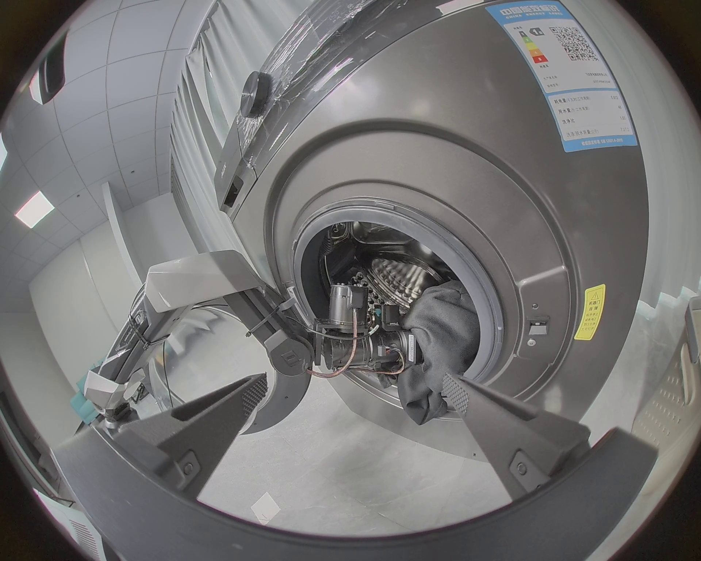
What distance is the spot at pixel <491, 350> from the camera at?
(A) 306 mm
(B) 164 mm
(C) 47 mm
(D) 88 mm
(B)

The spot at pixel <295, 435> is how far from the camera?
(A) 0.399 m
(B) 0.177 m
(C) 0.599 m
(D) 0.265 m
(C)

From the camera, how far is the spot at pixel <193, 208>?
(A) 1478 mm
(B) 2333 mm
(A)

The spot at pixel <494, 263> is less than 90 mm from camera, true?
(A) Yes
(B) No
(B)

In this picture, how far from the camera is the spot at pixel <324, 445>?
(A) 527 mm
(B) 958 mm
(A)

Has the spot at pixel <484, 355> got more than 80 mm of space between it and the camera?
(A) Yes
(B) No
(A)

